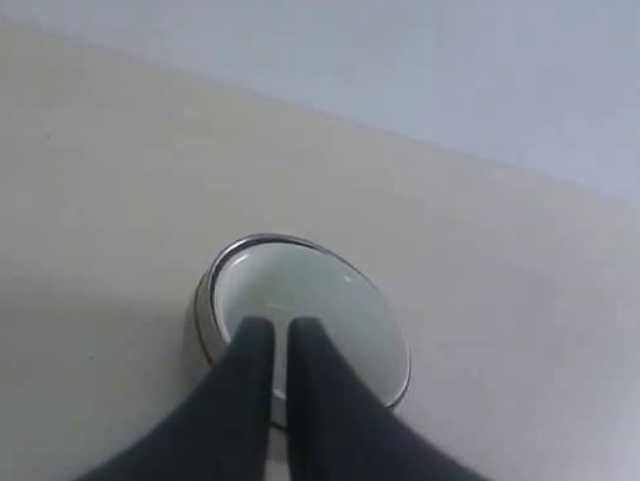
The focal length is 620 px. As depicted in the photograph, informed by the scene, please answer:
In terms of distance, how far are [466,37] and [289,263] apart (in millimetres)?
438

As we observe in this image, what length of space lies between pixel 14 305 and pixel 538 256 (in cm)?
58.4

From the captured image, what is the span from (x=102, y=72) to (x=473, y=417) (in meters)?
0.466

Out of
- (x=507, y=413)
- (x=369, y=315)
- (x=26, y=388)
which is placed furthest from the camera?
(x=507, y=413)

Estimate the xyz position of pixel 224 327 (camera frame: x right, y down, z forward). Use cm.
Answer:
(-5.4, 4.9, 34.7)

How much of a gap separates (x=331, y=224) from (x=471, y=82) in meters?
0.310

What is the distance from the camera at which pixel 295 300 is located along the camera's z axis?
16.90 inches

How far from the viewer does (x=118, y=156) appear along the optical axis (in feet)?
1.713

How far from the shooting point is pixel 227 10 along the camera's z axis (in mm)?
629

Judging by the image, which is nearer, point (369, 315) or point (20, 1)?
point (369, 315)

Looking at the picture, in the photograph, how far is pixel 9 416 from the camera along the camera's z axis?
32.7cm

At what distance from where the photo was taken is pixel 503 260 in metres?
0.704

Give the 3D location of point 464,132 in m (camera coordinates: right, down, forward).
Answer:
(0.195, -0.146, 0.839)

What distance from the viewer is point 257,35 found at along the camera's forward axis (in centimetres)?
65.8

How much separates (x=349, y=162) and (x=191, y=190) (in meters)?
0.229

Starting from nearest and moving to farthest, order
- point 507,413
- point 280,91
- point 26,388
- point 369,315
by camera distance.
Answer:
point 26,388, point 369,315, point 507,413, point 280,91

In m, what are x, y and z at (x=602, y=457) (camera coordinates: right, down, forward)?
(0.234, 0.180, 0.536)

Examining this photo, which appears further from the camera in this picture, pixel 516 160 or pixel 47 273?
pixel 516 160

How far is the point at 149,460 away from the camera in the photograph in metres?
0.071

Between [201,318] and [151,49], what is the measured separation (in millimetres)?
393

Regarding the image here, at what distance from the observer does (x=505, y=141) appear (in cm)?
86.7

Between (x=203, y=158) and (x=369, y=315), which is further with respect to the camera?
(x=203, y=158)

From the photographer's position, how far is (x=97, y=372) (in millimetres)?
369
